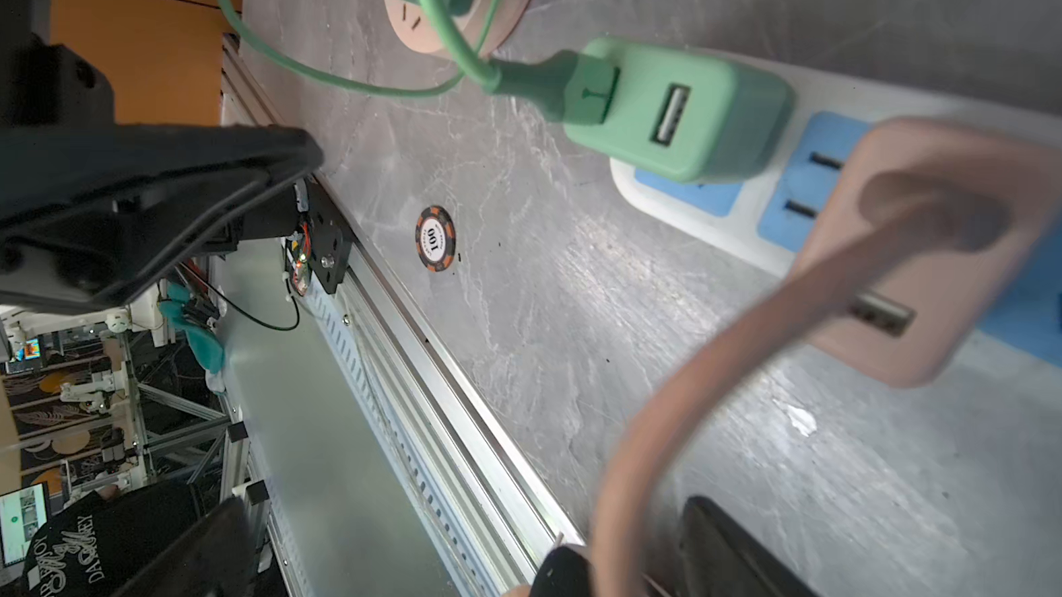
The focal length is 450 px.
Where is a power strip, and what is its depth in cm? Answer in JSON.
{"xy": [782, 202], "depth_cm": 12.7}
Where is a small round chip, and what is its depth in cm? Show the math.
Location: (436, 233)
Edges: (435, 206), (435, 271)
Size in pixels = 271 − 206 = 65 px
Real size ≈ 4.0 cm
Depth = focal length × real size ÷ size in pixels = 450 × 4.0 ÷ 65 = 27.7 cm
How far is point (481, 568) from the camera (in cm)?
29.9
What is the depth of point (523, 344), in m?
0.248
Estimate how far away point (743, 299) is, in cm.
16.3
